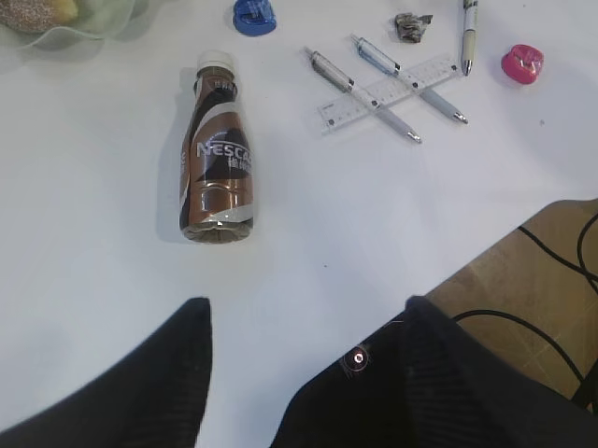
- What's the camera's distance to pixel (132, 43)?
- 43.4 cm
- Is pixel (29, 245) set back farther from the camera than pixel (81, 28)?
- no
- what is distance between pixel (387, 40) and pixel (535, 253)
- 89.3 cm
- So how far away from us is pixel (535, 253) in this picture?
- 116.5 cm
- I need to know which is nearer the camera, pixel (347, 278) or pixel (387, 40).
- pixel (347, 278)
- how far away is pixel (132, 43) from pixel (29, 245)
- 20.4 cm
- In this photo, does pixel (10, 287) lie less than 18 cm from the point the shot was taken from?
- no
